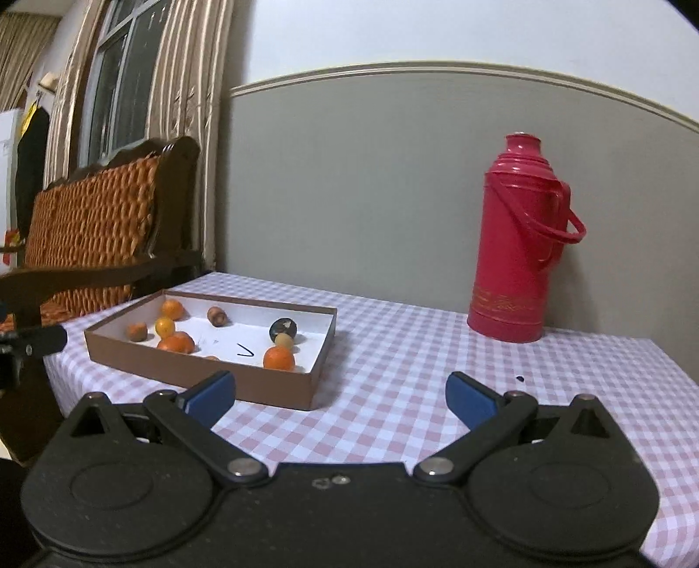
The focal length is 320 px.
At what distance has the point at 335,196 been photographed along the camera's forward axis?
750 millimetres

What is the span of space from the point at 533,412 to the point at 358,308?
577 millimetres

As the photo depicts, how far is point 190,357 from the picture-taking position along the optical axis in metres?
0.318

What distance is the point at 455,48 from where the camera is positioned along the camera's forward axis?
1.843ft

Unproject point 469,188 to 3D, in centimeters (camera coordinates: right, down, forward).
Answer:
(26.9, -22.4, 62.4)

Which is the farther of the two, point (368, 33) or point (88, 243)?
point (88, 243)

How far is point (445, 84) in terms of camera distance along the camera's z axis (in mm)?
582

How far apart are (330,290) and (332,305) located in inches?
6.06

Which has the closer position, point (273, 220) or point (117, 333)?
point (117, 333)

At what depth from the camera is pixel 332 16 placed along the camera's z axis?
0.647 m

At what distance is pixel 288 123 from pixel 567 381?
825mm

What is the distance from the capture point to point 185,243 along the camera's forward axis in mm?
866

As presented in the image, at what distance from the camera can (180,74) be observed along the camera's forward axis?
0.756 meters

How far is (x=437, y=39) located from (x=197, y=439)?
85.7 cm

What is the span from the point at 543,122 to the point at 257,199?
740 mm

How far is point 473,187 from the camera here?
0.620 metres

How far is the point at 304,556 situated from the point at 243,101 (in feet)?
3.281

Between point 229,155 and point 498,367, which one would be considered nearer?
point 498,367

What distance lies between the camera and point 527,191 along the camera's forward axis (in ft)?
1.466

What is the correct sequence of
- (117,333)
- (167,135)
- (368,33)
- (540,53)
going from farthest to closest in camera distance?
(167,135) → (368,33) → (540,53) → (117,333)

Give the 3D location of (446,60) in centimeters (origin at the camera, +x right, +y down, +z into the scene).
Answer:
(23.8, -53.5, 57.1)

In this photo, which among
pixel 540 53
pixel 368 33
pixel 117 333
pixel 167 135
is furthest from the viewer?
pixel 167 135

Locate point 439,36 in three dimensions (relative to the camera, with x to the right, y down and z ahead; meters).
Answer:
(0.232, -0.616, 0.566)
